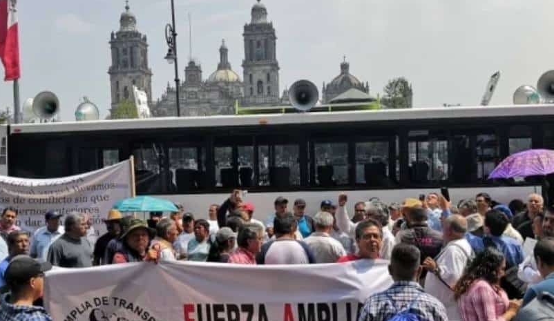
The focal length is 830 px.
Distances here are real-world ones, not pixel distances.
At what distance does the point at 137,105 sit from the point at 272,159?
448 centimetres

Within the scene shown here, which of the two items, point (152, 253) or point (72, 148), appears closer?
point (152, 253)

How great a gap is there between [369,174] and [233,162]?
2631mm

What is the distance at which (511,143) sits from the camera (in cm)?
1538

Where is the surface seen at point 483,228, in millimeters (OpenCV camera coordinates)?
(1999, 656, 8020)

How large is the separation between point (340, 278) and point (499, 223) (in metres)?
1.96

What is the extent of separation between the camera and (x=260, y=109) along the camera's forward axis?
1696 centimetres

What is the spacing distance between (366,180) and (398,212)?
10.1ft

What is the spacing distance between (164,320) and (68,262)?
7.30ft

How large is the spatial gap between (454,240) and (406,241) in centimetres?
39

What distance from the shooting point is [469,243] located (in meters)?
7.28

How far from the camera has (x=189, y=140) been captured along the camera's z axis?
16025 mm

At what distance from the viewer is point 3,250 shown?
9.91m

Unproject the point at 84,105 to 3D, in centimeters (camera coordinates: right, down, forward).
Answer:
(-406, -115, 1752)

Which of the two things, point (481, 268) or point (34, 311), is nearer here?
point (34, 311)

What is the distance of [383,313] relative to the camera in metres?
4.49

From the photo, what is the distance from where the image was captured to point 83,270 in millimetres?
6510

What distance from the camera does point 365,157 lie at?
51.2 ft

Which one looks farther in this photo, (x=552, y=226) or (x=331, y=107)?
(x=331, y=107)

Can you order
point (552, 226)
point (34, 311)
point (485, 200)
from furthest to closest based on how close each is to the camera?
point (485, 200) > point (552, 226) > point (34, 311)

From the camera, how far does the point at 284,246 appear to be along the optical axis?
7.25 meters

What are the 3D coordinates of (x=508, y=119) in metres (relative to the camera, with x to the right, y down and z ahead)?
(4.30, -0.77, 15.36)

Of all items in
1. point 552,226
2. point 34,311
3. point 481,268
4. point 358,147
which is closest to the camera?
point 34,311
